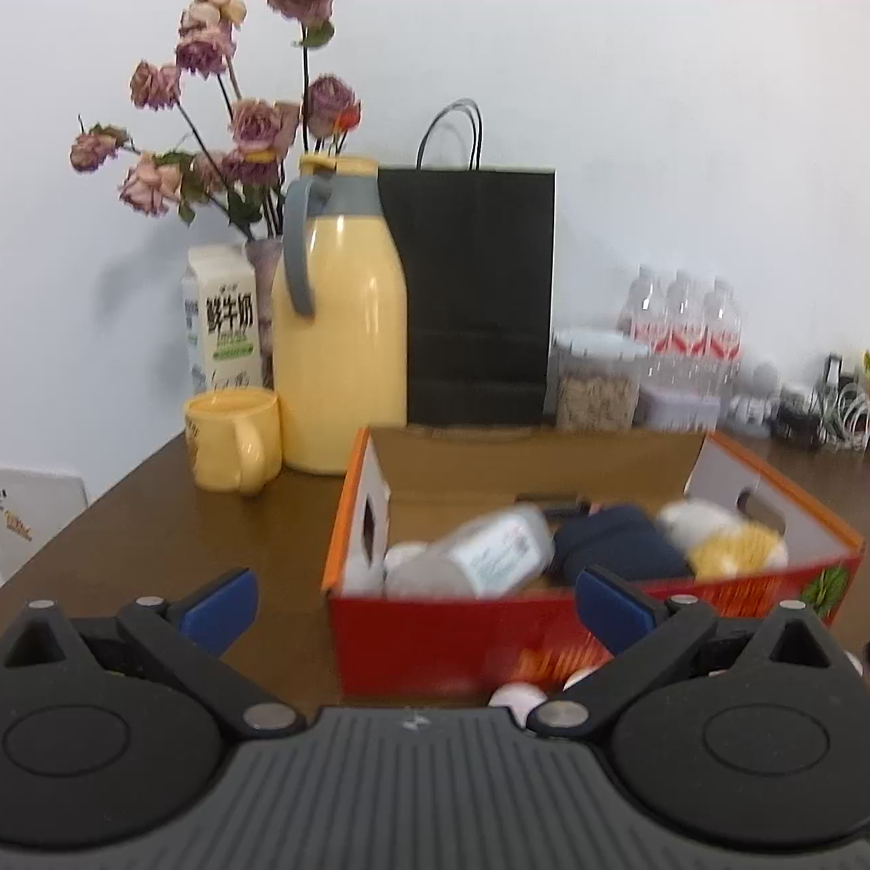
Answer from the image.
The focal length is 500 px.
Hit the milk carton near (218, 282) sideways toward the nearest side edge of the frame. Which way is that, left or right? left
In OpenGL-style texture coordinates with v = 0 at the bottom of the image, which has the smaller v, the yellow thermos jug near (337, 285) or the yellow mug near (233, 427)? the yellow mug
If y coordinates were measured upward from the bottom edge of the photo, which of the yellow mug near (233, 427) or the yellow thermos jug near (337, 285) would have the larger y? the yellow thermos jug
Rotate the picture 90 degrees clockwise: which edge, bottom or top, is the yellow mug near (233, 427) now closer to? top
